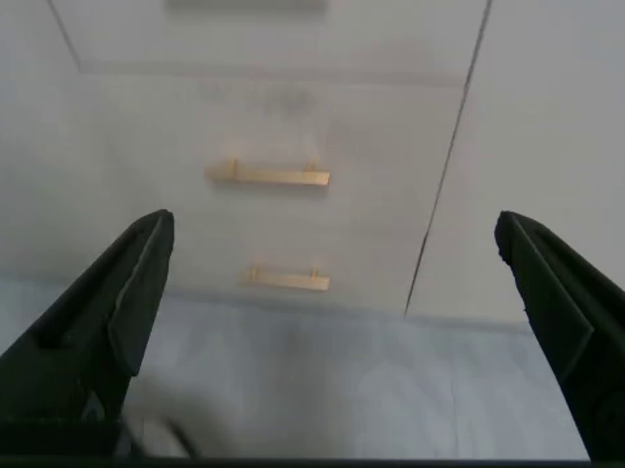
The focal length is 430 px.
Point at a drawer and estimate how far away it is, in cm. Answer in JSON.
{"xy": [306, 37], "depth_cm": 41.2}
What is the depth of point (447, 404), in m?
0.705
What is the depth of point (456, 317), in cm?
80.7
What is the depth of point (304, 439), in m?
0.684
